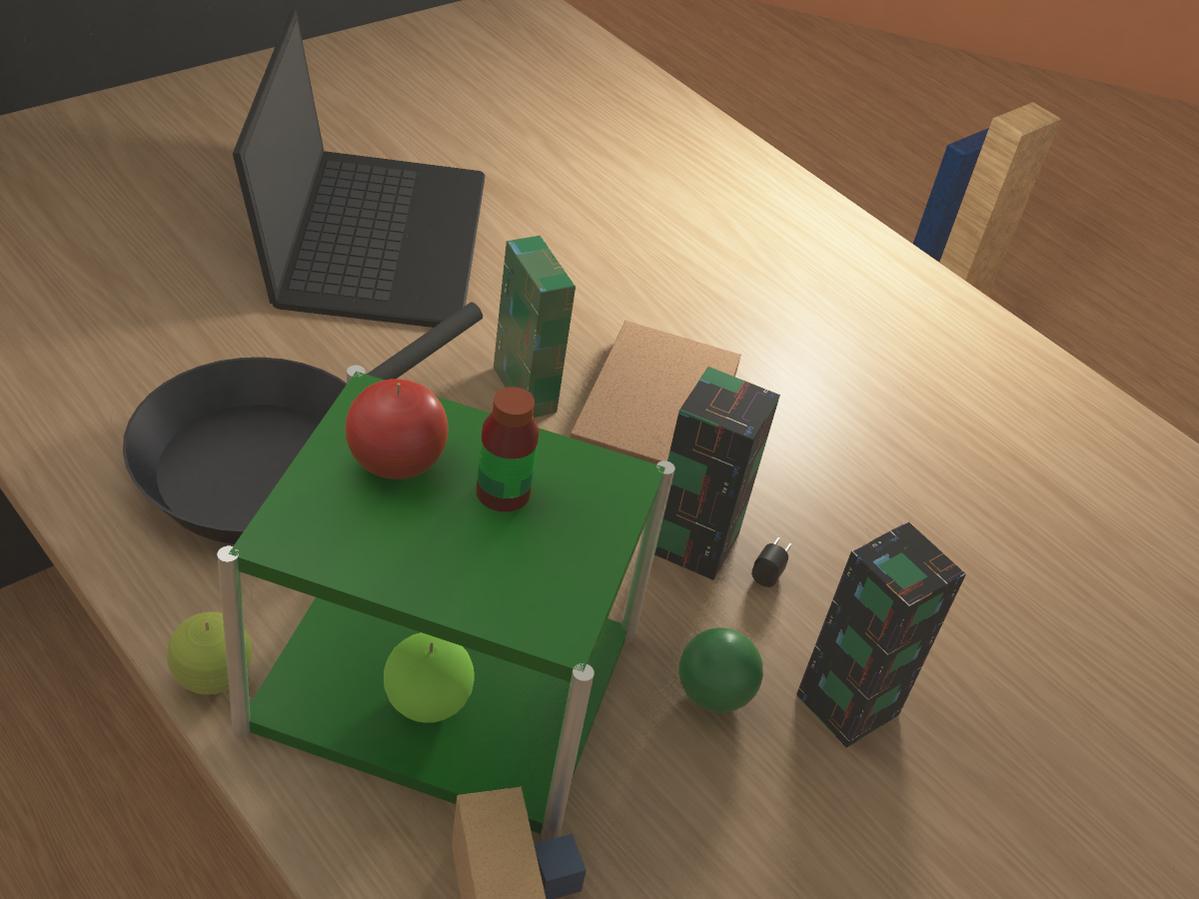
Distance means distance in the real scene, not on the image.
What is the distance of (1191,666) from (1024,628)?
0.16 m

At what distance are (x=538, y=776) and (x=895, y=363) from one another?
723 mm

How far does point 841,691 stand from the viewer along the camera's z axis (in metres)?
1.21

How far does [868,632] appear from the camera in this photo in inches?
45.17

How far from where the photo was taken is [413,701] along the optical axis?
1.13 metres

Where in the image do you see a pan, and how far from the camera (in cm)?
(242, 431), 140.6 cm

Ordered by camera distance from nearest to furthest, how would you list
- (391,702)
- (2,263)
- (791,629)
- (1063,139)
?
(391,702) → (791,629) → (2,263) → (1063,139)

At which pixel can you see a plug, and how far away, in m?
(770,564), 1.328 m

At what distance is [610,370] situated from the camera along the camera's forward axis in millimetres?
1508

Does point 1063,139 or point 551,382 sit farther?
point 1063,139

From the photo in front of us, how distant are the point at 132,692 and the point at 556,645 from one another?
53.44 inches

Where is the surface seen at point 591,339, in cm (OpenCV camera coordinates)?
(-1.0, -12.5, 158.8)

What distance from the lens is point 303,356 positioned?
4.934ft

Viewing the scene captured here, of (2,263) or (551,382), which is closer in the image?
(551,382)

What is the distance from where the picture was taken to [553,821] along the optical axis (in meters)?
1.10

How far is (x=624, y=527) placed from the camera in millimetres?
1081

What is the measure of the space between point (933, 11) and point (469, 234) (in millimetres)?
2763

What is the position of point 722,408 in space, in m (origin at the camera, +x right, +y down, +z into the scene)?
(0.110, -0.037, 1.245)

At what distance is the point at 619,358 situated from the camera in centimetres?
152.4
